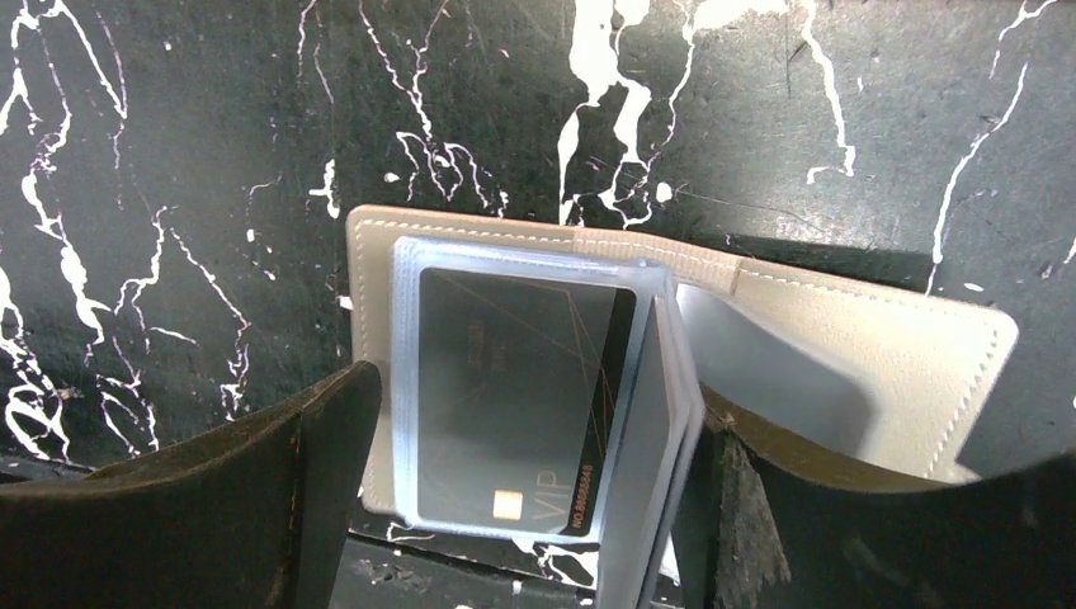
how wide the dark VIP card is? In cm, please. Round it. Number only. 5
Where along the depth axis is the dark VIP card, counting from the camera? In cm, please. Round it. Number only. 14
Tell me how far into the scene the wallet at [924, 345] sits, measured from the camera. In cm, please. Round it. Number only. 14
